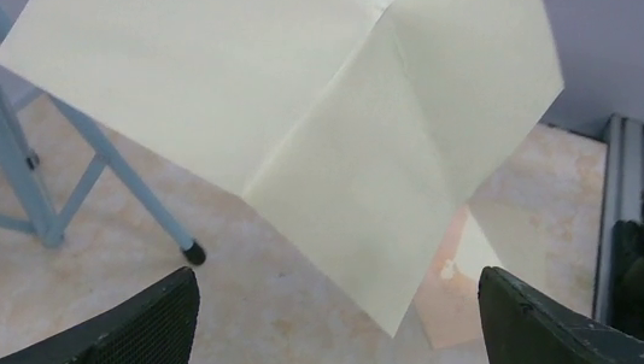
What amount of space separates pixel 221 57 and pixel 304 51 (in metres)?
0.026

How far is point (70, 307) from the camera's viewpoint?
48.1 centimetres

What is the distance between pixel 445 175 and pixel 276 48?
0.276 ft

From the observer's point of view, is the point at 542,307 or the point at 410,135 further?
the point at 410,135

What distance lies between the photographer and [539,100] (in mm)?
223

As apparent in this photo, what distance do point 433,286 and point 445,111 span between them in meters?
0.363

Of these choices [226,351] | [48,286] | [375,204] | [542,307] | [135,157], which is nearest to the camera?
[542,307]

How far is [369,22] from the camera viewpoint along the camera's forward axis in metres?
0.159

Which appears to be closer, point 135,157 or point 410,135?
point 410,135

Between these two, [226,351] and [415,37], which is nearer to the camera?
[415,37]

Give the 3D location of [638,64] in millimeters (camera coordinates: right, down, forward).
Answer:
(418, -155, 679)

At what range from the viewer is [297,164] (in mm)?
154

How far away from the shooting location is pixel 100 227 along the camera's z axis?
54.7 centimetres

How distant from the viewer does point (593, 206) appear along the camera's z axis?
2.013 feet

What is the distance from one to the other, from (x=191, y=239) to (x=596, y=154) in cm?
52.8

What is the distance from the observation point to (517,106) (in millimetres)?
215

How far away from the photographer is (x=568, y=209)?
60.8 cm

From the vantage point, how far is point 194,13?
16.8 centimetres

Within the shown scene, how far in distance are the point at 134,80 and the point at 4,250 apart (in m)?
0.447

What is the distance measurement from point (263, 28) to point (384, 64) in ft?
0.127

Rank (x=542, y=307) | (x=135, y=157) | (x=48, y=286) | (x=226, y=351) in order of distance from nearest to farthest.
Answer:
(x=542, y=307) → (x=226, y=351) → (x=48, y=286) → (x=135, y=157)

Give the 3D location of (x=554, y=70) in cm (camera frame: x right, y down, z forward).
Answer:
(9.9, -4.8, 22.2)

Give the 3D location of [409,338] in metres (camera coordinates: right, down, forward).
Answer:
(0.082, 0.147, 0.480)
